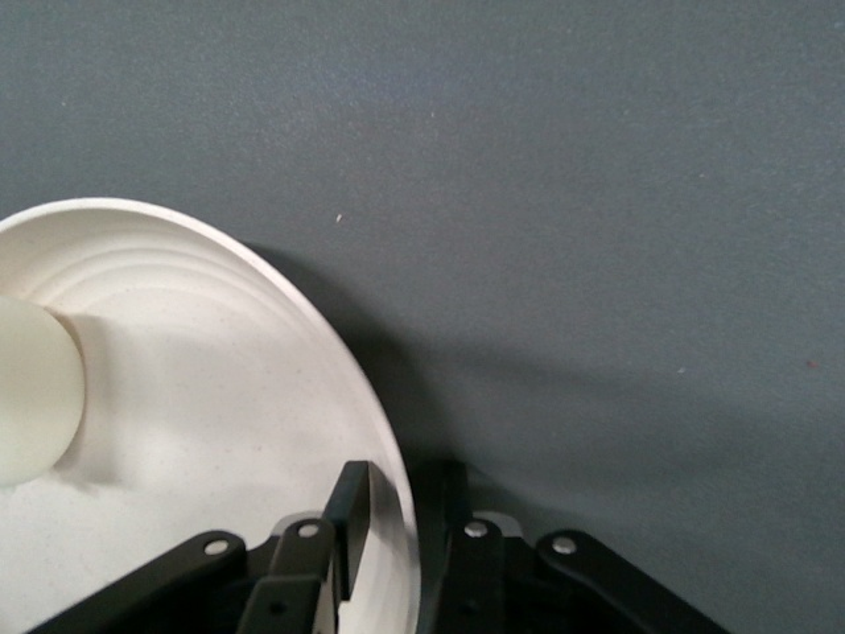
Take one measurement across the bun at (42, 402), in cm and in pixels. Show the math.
True size ≈ 5.6 cm
Opposite edges: (42, 308), (42, 473)
Size in the image = 473 − 308 = 165 px
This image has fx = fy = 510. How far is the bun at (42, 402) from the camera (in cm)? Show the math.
Depth = focal length × true size ÷ size in the image = 510 × 5.6 ÷ 165 = 17.3 cm
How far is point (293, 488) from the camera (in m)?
0.17
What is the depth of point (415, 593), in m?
0.14
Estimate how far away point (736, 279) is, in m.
0.14
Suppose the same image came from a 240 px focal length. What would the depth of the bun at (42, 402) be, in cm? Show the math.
Depth = focal length × true size ÷ size in the image = 240 × 5.6 ÷ 165 = 8.1 cm
